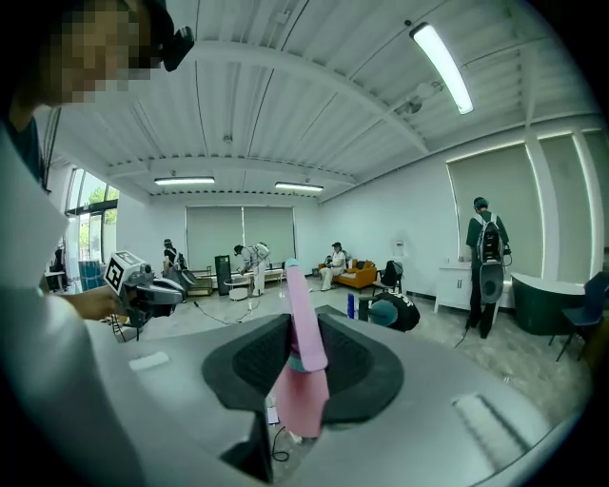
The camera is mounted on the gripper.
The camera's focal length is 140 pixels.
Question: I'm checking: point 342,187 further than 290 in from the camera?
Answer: no

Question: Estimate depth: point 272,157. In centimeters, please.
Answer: 259

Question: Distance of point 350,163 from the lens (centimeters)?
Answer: 297

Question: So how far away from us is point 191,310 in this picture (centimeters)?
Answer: 253

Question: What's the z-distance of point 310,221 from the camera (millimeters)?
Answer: 5500

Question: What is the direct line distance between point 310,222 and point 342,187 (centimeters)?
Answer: 181

